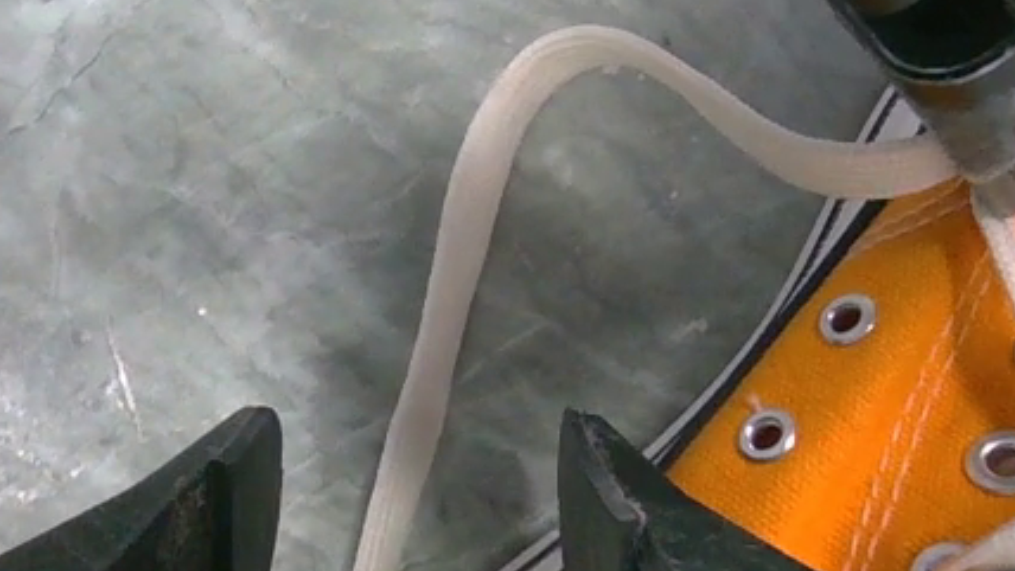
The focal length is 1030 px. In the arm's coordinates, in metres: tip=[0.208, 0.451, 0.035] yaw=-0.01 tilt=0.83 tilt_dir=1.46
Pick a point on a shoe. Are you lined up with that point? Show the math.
Shoe: at (857, 437)
Going straight down, the gripper lands at: (408, 416)
Offset right in the picture ≈ 0.056 m
Offset up in the picture ≈ 0.004 m
Picture right, in the arm's axes = (cos(yaw), sin(yaw)) = (cos(-0.01), sin(-0.01)) = (1.000, -0.010)
Picture up, in the arm's axes = (-sin(yaw), cos(yaw)) = (0.010, 1.000)
Move = offset right × picture right + offset up × picture up = 0.056 × (1.000, -0.010) + 0.004 × (0.010, 1.000) = (0.056, 0.003) m
Target = tip + move = (0.208, 0.451) + (0.056, 0.003) = (0.264, 0.454) m
Length of the move = √(0.056² + 0.003²) = 0.056 m
Lined up (within 0.02 m)? 0.056 ≥ 0.02, so no
